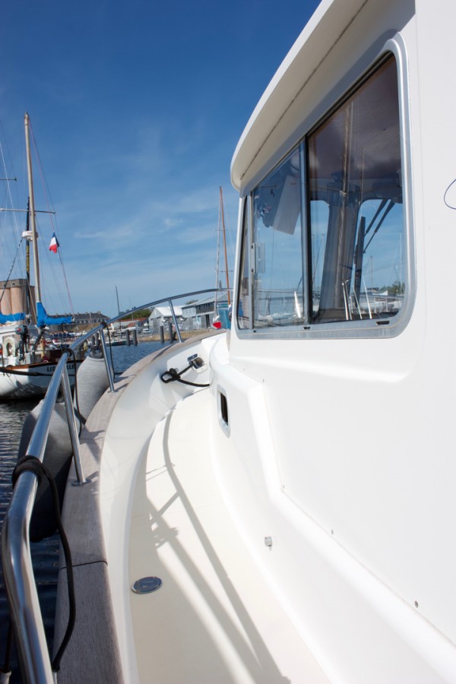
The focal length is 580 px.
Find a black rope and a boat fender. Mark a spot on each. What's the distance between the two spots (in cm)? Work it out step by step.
Black rope: pixel (39, 473), depth ≈ 109.7 cm
Boat fender: pixel (52, 464), depth ≈ 222.1 cm
Difference in the image plane ≈ 38.9 cm
Depth difference = 222.1 - 109.7 = 112.4 cm
Total distance = √(difference in the image plane² + depth difference²) = √(38.9² + 112.4²) = 118.9 cm
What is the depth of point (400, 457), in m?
1.163
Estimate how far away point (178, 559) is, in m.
1.886
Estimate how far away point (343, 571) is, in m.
1.302
